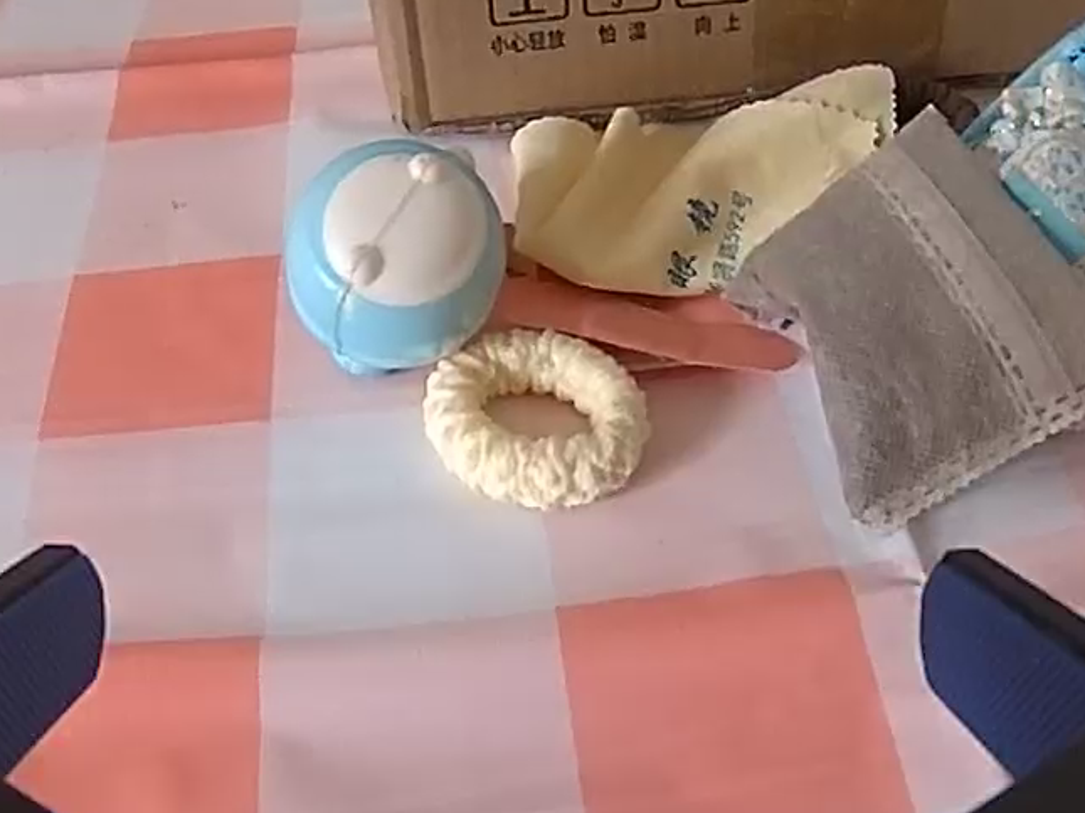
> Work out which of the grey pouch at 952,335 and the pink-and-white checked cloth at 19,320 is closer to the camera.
The grey pouch, it seems.
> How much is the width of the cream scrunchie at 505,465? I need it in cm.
About 4.5 cm, judging by the image.
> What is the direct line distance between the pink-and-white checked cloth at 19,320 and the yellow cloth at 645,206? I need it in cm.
15.8 cm or so.
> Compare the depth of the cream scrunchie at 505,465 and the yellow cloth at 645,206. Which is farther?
That would be the yellow cloth.
